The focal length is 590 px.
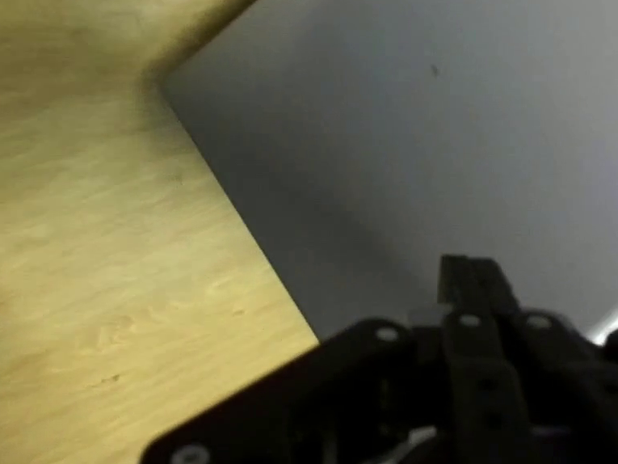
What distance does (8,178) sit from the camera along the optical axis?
406mm

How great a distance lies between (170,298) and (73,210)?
12.6 centimetres

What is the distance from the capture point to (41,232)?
1.440ft

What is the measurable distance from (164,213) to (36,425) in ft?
0.815

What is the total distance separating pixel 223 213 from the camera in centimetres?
50.0

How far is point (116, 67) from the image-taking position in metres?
0.392

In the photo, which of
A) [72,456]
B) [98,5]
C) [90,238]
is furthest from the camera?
[72,456]

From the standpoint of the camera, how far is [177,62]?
0.407m

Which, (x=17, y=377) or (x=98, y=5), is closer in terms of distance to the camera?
(x=98, y=5)

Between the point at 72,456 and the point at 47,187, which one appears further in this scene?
the point at 72,456

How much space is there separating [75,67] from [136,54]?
0.037m

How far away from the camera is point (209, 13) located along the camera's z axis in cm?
39.9

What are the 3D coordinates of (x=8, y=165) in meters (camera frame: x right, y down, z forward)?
(-0.194, -0.043, 0.400)

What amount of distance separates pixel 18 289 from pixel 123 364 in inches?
5.17

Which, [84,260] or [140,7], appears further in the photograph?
[84,260]

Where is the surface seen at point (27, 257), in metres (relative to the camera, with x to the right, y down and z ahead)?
(-0.204, 0.019, 0.447)

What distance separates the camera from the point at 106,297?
19.67 inches

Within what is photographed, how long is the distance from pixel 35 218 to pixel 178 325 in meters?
0.171

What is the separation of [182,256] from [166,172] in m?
0.085

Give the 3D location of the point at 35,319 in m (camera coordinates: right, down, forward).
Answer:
(-0.215, 0.070, 0.483)

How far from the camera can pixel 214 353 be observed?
59.9 cm

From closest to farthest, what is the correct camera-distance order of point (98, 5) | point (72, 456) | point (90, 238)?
point (98, 5)
point (90, 238)
point (72, 456)

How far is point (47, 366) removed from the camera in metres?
0.518
